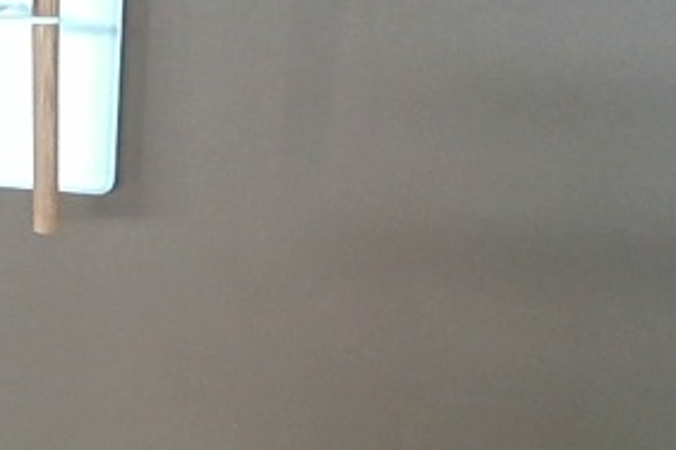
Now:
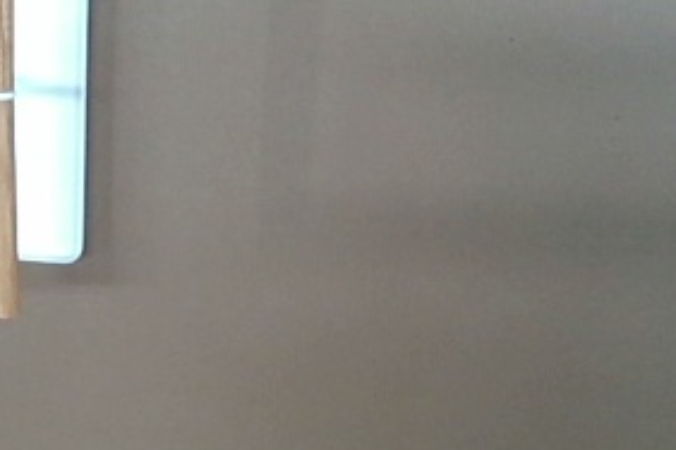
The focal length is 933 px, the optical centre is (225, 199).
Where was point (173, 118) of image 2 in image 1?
[203, 57]
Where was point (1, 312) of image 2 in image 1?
[41, 228]
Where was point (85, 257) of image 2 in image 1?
[117, 189]
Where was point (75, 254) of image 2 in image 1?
[108, 186]
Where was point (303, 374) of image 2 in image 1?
[321, 307]
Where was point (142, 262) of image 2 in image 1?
[171, 195]
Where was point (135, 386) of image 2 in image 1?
[161, 316]
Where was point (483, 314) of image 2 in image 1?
[493, 251]
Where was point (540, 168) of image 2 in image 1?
[550, 110]
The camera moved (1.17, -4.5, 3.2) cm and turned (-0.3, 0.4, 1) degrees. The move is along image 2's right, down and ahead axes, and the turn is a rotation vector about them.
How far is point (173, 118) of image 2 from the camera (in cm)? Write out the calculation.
In image 1: (203, 57)
Lens distortion: small
Corrected for the turn = (203, 57) rotated by (0.3, -0.4, -1) degrees = (194, 52)
Parallax in y = 52 - 118 = -66 px
Pixels from centre = 52 - 199 = -147 px
Depth = (focal length * move down - pixels from centre * move ahead) / parallax = (933 * (-4.5) - (-147) * 3.2) / (-66) = (-4198.5 - (-470.4)) / (-66) = -3728.1 / (-66) = 56.5 cm
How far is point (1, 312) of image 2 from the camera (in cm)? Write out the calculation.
In image 1: (41, 228)
Lens distortion: small
Corrected for the turn = (41, 228) rotated by (0.3, -0.4, -1) degrees = (35, 226)
Parallax in y = 226 - 312 = -86 px
Pixels from centre = 226 - 199 = 27 px
Depth = (focal length * move down - pixels from centre * move ahead) / parallax = (933 * (-4.5) - 27 * 3.2) / (-86) = (-4198.5 - 86.4) / (-86) = -4284.9 / (-86) = 49.8 cm
